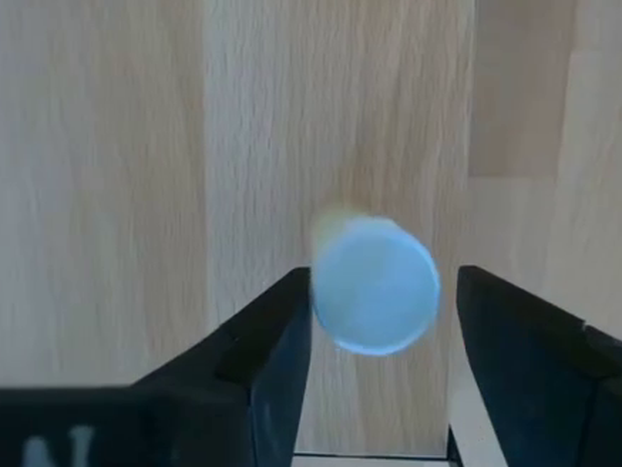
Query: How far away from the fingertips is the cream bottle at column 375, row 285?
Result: about 1.5 centimetres
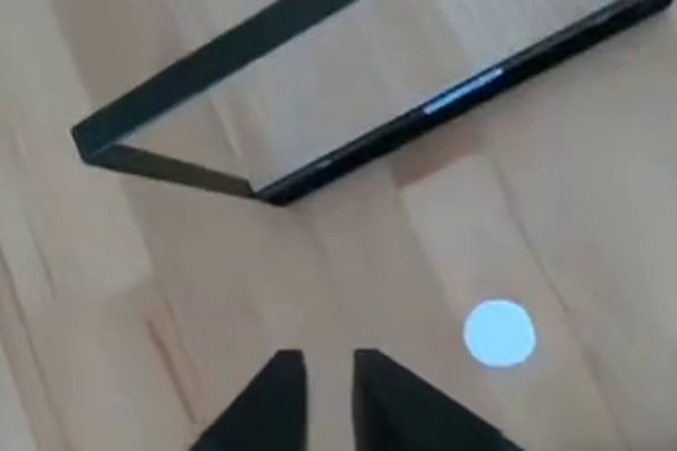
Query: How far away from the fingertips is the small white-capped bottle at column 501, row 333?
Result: about 23.5 centimetres
